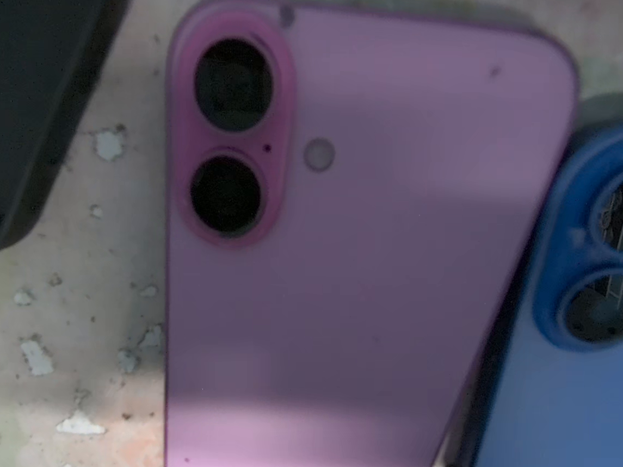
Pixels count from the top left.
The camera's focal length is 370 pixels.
The photo places point (219,74) at a depth of 0.066 metres.
The Euclidean distance from the pink phone seen at (352,302) to point (250,275) measures 0.022 metres.
Along the camera's viewing axis, the pink phone seen at (352,302) is 0.079 metres out.
Looking through the camera, point (512,373) is about 0.085 metres away.
